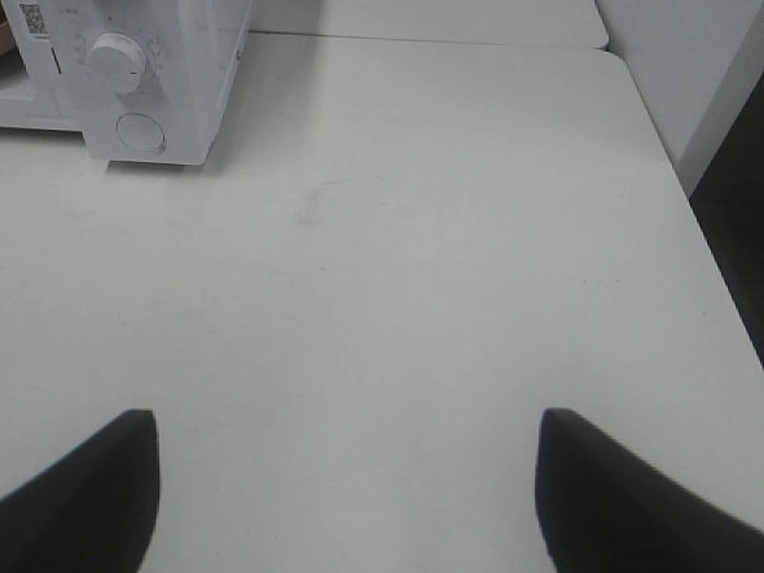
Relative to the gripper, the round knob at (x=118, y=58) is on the left.
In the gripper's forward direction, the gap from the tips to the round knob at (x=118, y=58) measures 0.364 m.
